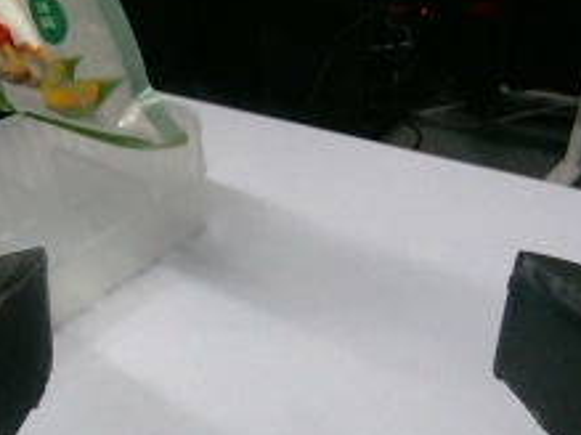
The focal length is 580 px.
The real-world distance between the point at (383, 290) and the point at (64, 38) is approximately 24.9 cm.
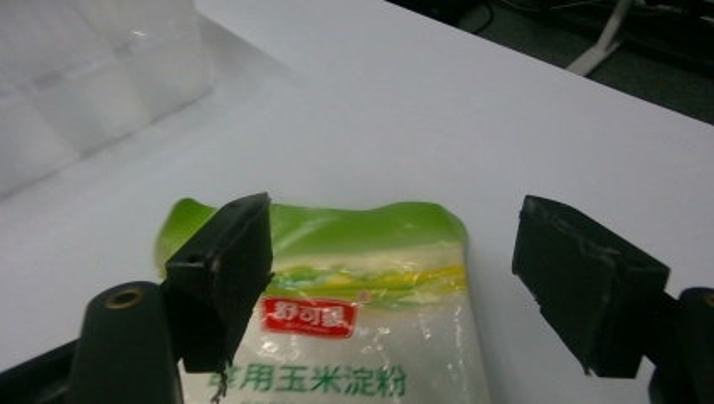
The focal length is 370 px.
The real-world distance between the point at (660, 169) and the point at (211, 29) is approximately 37.4 cm.
